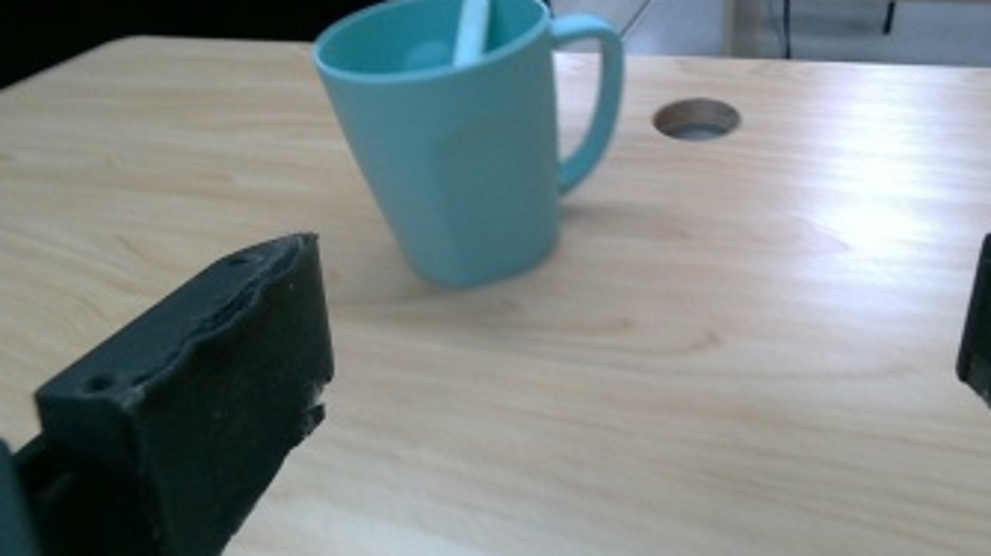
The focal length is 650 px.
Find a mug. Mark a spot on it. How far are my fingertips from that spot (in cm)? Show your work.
Where the fingertips would meet: pixel (641, 255), depth ≈ 11.2 cm
Mug: pixel (460, 143), depth ≈ 22.5 cm
Forward = object depth - fingertip depth = 22.5 - 11.2 = 11.3 cm
Right of the fingertips ≈ -5.4 cm
Down from the fingertips ≈ -3.3 cm
Straight-line distance = √(forward² + right² + down²) = √(11.3² + (-5.4)² + (-3.3)²) = 13.0 cm
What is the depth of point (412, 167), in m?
0.23
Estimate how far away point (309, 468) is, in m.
0.21
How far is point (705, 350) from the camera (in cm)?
23.4
